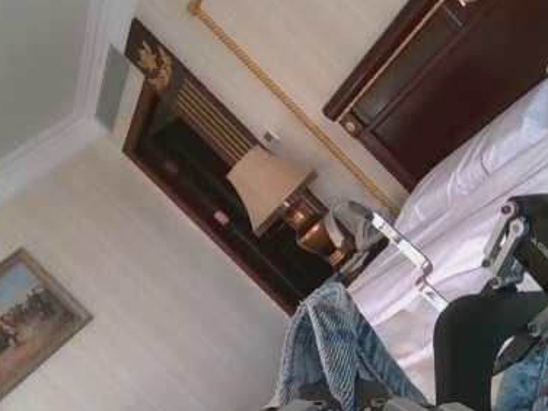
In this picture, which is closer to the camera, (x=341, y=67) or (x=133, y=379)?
(x=341, y=67)

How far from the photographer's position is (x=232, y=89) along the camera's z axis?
3.092 metres

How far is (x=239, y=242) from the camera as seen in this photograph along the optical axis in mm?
4159

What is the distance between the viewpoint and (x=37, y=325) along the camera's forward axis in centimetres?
348.6

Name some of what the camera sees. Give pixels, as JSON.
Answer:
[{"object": "clothes hanger", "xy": [471, 340]}]

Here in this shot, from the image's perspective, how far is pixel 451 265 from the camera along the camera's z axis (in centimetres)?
124.7

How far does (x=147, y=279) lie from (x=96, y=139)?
108.2cm

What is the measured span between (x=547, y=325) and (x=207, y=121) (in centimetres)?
311.9

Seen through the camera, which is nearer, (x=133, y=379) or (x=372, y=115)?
(x=372, y=115)

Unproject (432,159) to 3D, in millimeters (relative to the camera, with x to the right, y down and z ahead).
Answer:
(691, -199, 2505)

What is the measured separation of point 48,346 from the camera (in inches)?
136.15

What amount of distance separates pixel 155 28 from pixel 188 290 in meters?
1.717

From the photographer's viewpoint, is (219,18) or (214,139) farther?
(214,139)

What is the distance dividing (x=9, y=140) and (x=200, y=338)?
1.728 meters

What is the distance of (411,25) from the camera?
2174 millimetres

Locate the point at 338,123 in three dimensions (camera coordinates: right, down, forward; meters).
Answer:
(0.299, -0.373, 2.670)

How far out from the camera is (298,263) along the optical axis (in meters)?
4.183

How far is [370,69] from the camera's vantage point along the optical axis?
2.402m
